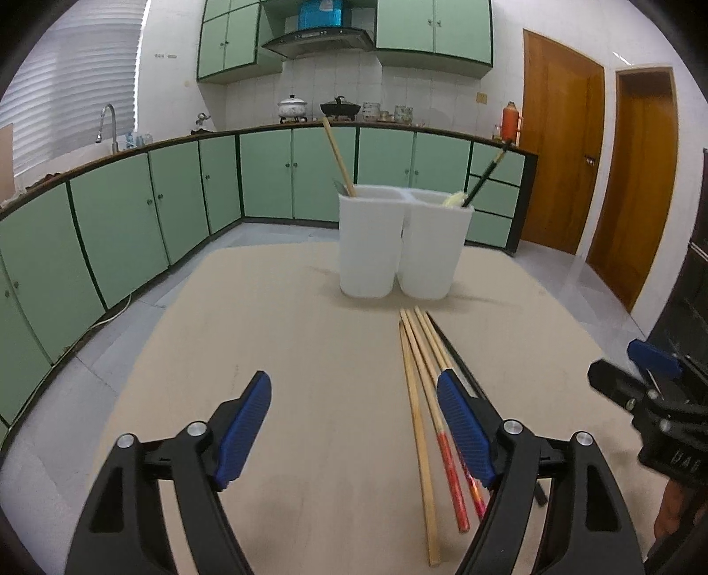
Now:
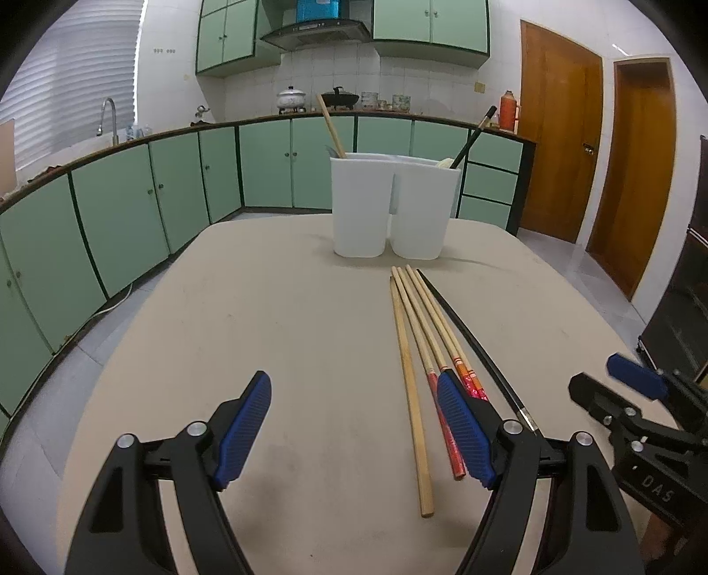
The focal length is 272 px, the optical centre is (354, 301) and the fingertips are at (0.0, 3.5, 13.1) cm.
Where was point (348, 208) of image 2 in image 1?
[356, 248]
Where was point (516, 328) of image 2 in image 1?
[521, 375]
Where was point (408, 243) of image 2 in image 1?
[417, 282]
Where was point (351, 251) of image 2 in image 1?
[358, 290]
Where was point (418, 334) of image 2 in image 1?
[428, 389]
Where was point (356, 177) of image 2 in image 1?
[366, 219]
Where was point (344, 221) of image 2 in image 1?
[352, 260]
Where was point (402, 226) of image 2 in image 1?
[411, 263]
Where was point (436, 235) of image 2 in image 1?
[445, 275]
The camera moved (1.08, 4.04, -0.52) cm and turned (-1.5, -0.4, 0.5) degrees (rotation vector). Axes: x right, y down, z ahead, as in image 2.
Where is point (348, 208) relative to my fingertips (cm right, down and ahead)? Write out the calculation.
In image 1: (356, 248)
Lens distortion: too large to triangulate
Depth ≈ 29.1 cm
Right of the camera ≈ -0.7 cm
Down from the camera ≈ -10.4 cm
Offset = (right, down, depth) - fingertips = (-0.7, -10.4, 29.1) - (0.0, 3.5, 13.1) = (-0.7, -13.9, 16.0) cm
Between the fingers? no
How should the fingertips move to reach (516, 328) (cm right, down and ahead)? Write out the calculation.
In image 1: (521, 375)
Lens distortion: too large to triangulate
Depth ≈ 23.4 cm
Right of the camera ≈ 16.1 cm
Down from the camera ≈ 2.7 cm
Offset = (right, down, depth) - fingertips = (16.1, 2.7, 23.4) - (0.0, 3.5, 13.1) = (16.1, -0.8, 10.3) cm
Between the fingers? no
